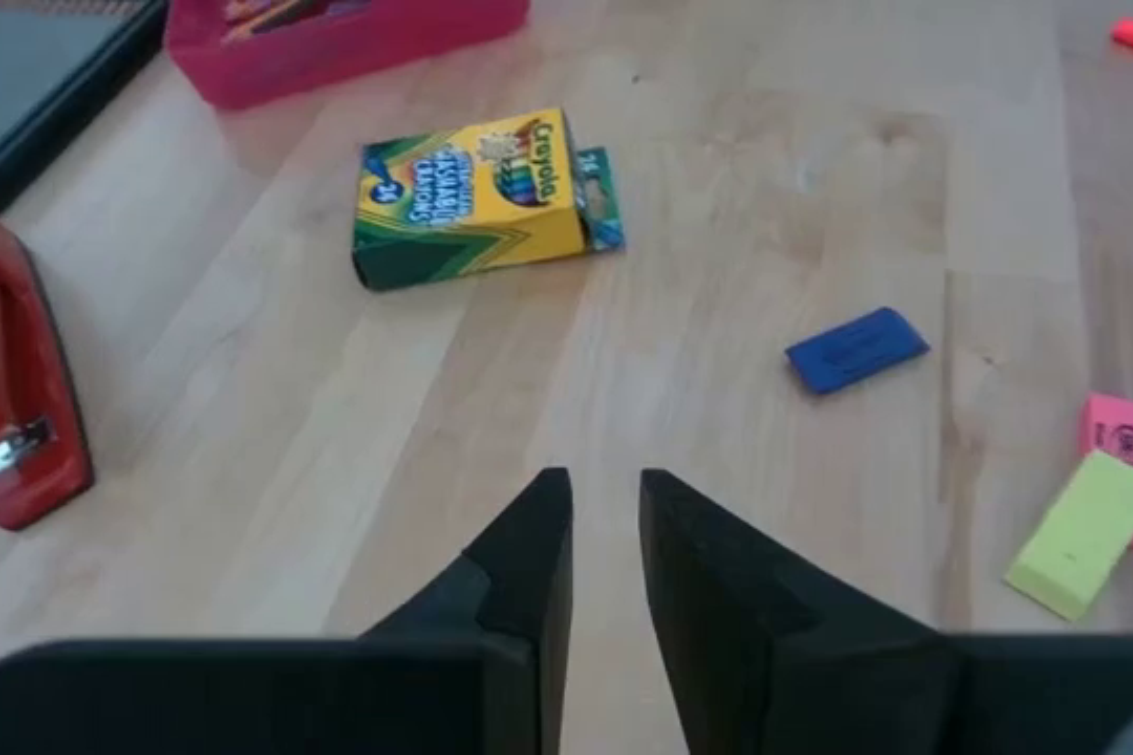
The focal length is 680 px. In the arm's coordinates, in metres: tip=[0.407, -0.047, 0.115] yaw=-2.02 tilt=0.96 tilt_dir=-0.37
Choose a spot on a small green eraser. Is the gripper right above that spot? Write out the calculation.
Small green eraser: pixel (1110, 495)
Spot straight below the gripper: (626, 667)
Gap right in the picture ≈ 0.145 m
Gap up in the picture ≈ 0.039 m
Picture right, in the arm's axes = (cos(yaw), sin(yaw)) = (cos(-2.02), sin(-2.02)) = (-0.434, -0.901)
Picture up, in the arm's axes = (-sin(yaw), cos(yaw)) = (0.901, -0.434)
Move = gap right * picture right + gap up * picture up = 0.145 * (-0.434, -0.901) + 0.039 * (0.901, -0.434) = (-0.028, -0.148) m
Target = tip + move = (0.407, -0.047) + (-0.028, -0.148) = (0.379, -0.195) m
Distance to move = sqrt((-0.028)^2 + (-0.148)^2) = 0.151 m
Lined up (within 0.02 m)? 0.151 >= 0.02, so no
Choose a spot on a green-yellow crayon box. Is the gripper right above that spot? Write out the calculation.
Green-yellow crayon box: pixel (485, 198)
Spot straight below the gripper: (626, 667)
Gap right in the picture ≈ -0.047 m
Gap up in the picture ≈ 0.184 m
Picture right, in the arm's axes = (cos(yaw), sin(yaw)) = (cos(-2.02), sin(-2.02)) = (-0.434, -0.901)
Picture up, in the arm's axes = (-sin(yaw), cos(yaw)) = (0.901, -0.434)
Move = gap right * picture right + gap up * picture up = -0.047 * (-0.434, -0.901) + 0.184 * (0.901, -0.434) = (0.186, -0.038) m
Target = tip + move = (0.407, -0.047) + (0.186, -0.038) = (0.593, -0.085) m
Distance to move = sqrt(0.186^2 + (-0.038)^2) = 0.190 m
Lined up (within 0.02 m)? 0.190 >= 0.02, so no
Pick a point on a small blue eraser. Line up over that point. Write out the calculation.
Small blue eraser: pixel (878, 342)
Spot straight below the gripper: (626, 667)
Gap right in the picture ≈ 0.099 m
Gap up in the picture ≈ 0.106 m
Picture right, in the arm's axes = (cos(yaw), sin(yaw)) = (cos(-2.02), sin(-2.02)) = (-0.434, -0.901)
Picture up, in the arm's axes = (-sin(yaw), cos(yaw)) = (0.901, -0.434)
Move = gap right * picture right + gap up * picture up = 0.099 * (-0.434, -0.901) + 0.106 * (0.901, -0.434) = (0.053, -0.135) m
Target = tip + move = (0.407, -0.047) + (0.053, -0.135) = (0.460, -0.182) m
Distance to move = sqrt(0.053^2 + (-0.135)^2) = 0.145 m
Lined up before the move (within 0.02 m)? 0.145 >= 0.02, so no
